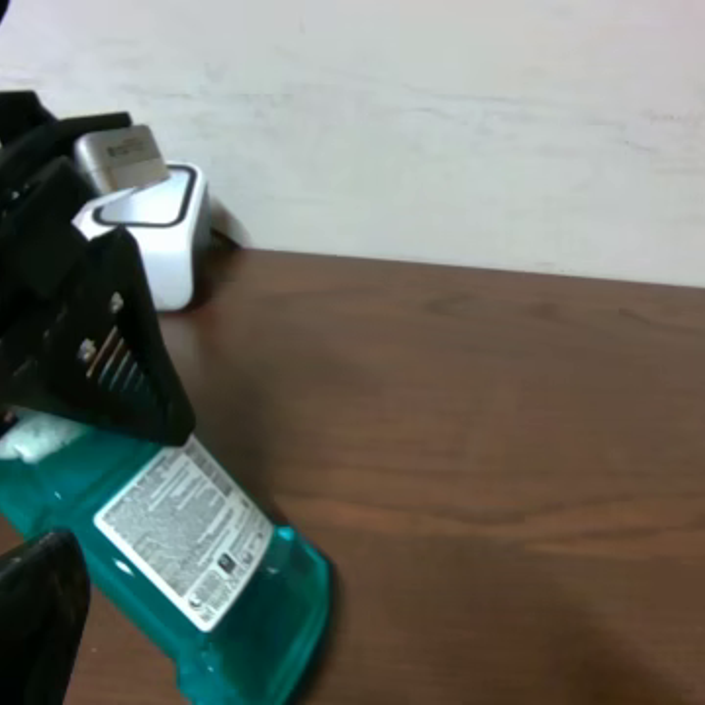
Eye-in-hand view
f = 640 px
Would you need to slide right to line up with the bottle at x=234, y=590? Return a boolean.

False

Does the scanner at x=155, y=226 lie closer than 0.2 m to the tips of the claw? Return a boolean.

False

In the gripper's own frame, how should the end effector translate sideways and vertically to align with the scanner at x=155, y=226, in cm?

It's 18.1 cm left and 4.2 cm down.

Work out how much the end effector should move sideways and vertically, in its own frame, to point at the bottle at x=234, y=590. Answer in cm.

Move the gripper 5.6 cm left and 9.7 cm down.

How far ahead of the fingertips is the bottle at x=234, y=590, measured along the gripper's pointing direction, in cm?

Looks like 9.4 cm.

